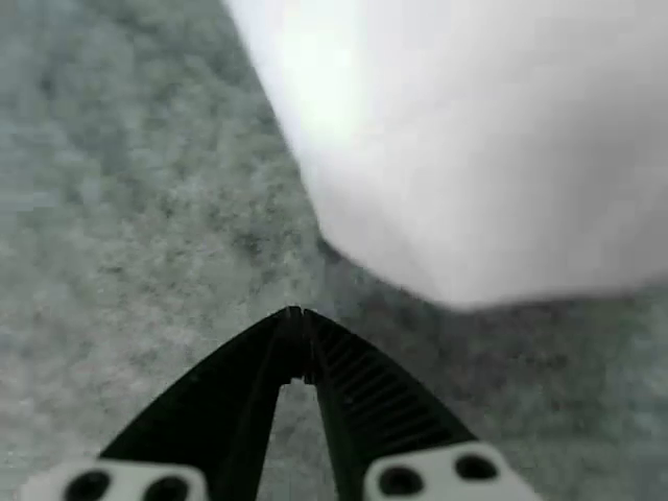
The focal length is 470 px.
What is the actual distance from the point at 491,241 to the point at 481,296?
21 millimetres

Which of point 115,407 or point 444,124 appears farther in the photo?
point 115,407

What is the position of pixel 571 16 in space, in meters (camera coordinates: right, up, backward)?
(0.058, 0.053, -0.111)

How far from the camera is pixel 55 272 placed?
15.6 centimetres

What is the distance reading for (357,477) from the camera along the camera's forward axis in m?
0.076

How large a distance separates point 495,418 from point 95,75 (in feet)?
0.583

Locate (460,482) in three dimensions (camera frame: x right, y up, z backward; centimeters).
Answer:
(2.1, -3.6, -7.3)

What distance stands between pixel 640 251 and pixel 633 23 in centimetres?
6.8

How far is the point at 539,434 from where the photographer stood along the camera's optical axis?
188 mm

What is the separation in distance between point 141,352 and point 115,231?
49 mm

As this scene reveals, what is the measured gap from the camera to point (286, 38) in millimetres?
117

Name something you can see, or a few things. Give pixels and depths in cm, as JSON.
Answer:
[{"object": "white shirt", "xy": [470, 137], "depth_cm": 12.8}]

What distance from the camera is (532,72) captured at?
0.119m

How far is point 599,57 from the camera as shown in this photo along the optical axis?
116 mm

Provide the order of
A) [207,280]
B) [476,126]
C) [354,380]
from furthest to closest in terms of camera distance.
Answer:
[207,280], [476,126], [354,380]

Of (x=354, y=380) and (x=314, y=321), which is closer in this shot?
(x=354, y=380)

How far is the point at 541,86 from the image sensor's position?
0.120 meters

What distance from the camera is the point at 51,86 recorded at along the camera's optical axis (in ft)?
0.417
